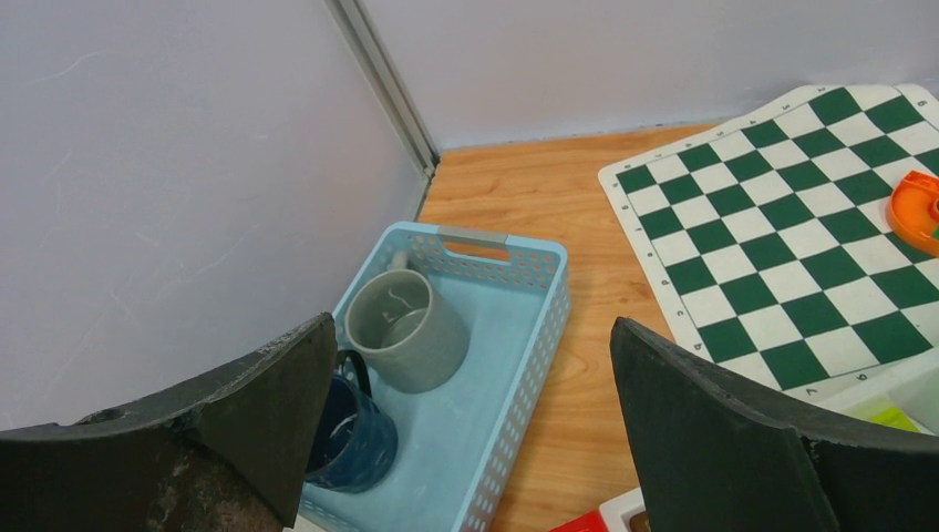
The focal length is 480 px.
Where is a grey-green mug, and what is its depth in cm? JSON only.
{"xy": [382, 327], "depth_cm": 48.9}
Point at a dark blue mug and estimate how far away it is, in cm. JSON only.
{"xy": [353, 451], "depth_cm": 38.8}
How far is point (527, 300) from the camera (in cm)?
50.3
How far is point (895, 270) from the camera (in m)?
0.403
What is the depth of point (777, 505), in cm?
6.8
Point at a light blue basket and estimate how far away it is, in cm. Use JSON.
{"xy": [461, 421], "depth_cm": 44.8}
